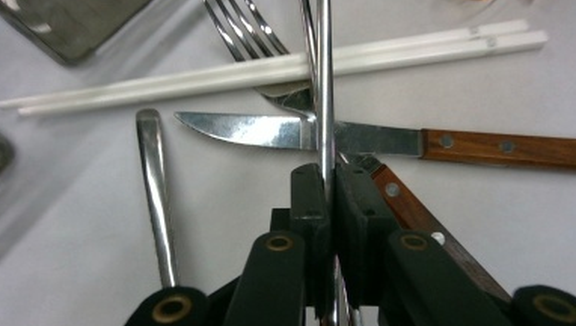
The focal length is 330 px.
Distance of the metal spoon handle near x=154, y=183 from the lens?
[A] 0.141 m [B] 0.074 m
A

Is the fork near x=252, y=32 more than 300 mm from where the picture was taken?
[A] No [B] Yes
A

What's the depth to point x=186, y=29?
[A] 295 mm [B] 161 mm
B

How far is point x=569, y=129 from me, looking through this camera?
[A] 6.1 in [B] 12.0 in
A

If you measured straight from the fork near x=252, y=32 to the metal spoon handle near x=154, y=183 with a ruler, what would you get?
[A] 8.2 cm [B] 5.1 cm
A

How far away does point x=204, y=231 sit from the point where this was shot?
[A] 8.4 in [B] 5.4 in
B

